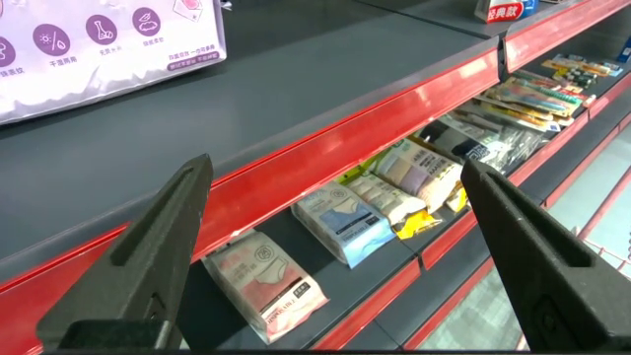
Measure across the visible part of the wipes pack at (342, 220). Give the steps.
Actual span ≈ 12.4 cm
Opposite edges: (322, 242), (362, 201)
Span in the image = √((362 - 322)² + (242 - 201)²) = 57 px
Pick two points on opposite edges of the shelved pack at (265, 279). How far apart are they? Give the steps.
Actual span ≈ 12.8 cm
Opposite edges: (234, 305), (292, 259)
Span in the image = √((292 - 234)² + (305 - 259)²) = 74 px
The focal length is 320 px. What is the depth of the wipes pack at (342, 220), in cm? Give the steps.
Distance = focal length · actual span / span in the image = 320 · 12.4 / 57 = 69.6 cm
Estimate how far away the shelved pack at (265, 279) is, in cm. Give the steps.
Distance = focal length · actual span / span in the image = 320 · 12.8 / 74 = 55.4 cm
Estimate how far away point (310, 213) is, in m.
0.678
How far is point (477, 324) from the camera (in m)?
1.073
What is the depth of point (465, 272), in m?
1.067
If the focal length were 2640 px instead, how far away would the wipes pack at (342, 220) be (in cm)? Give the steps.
Distance = focal length · actual span / span in the image = 2640 · 12.4 / 57 = 574.3 cm
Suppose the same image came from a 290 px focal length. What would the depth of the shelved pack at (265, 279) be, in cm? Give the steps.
Distance = focal length · actual span / span in the image = 290 · 12.8 / 74 = 50.2 cm
